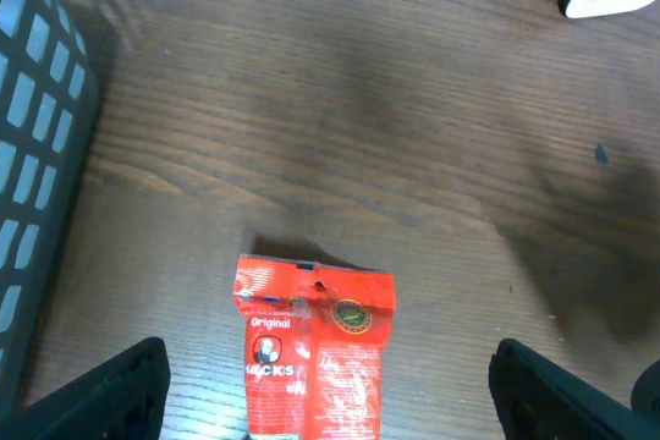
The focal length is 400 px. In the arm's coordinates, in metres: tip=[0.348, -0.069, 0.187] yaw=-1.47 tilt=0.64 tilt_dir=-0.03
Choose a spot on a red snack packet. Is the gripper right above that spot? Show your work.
Red snack packet: pixel (317, 307)
Going straight down, the gripper lands at: (300, 318)
Gap right in the picture ≈ 0.011 m
Gap up in the picture ≈ 0.007 m
Picture right, in the arm's axes = (cos(yaw), sin(yaw)) = (cos(-1.47), sin(-1.47)) = (0.101, -0.995)
Picture up, in the arm's axes = (-sin(yaw), cos(yaw)) = (0.995, 0.101)
Move = gap right × picture right + gap up × picture up = 0.011 × (0.101, -0.995) + 0.007 × (0.995, 0.101) = (0.008, -0.010) m
Goal = tip + move = (0.348, -0.069) + (0.008, -0.010) = (0.356, -0.079) m
Length of the move = √(0.008² + (-0.010)²) = 0.013 m
Lined up (within 0.02 m)? 0.013 < 0.02, so yes
